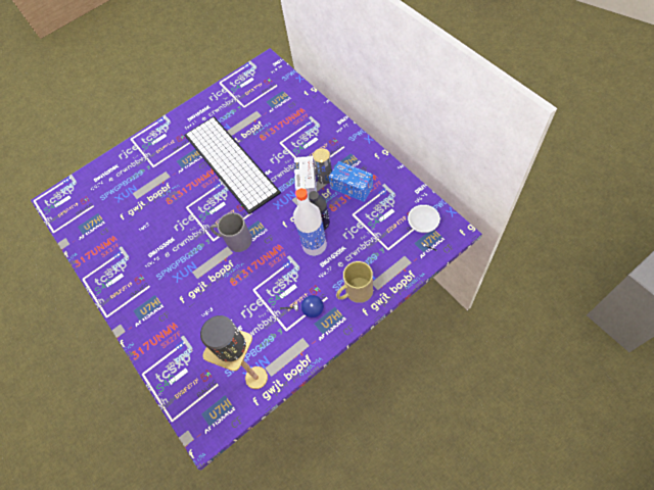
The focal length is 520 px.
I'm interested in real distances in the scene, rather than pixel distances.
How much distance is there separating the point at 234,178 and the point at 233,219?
20.3cm

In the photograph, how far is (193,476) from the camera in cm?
214.3

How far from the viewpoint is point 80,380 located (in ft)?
7.804

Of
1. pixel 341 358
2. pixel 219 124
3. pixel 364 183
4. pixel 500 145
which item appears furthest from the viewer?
pixel 341 358

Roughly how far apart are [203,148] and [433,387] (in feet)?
4.460

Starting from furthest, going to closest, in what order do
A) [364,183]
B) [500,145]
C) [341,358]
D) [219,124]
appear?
[341,358], [219,124], [364,183], [500,145]

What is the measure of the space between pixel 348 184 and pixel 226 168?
1.463ft

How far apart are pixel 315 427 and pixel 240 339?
121.1 cm

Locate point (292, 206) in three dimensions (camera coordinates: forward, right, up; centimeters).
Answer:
(170.3, -11.3, 12.6)

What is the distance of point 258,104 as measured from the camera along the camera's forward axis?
6.306 ft

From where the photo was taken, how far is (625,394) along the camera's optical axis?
212.9 centimetres

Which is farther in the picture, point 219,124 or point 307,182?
point 219,124

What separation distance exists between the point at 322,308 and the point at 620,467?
1439mm

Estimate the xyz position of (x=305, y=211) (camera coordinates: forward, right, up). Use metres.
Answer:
(1.416, -0.060, 0.091)

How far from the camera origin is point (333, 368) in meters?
2.294

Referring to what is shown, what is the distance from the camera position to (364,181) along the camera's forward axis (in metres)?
1.636

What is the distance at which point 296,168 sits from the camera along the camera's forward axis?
1.674 metres

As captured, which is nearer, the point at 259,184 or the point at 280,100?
the point at 259,184

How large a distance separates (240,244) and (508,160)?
2.694ft

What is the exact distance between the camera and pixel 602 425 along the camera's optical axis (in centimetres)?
208.5

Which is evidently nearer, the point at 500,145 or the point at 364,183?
the point at 500,145

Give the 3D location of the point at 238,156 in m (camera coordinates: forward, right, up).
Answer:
(1.798, -0.307, 0.307)

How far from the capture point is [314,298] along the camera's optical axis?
4.853ft
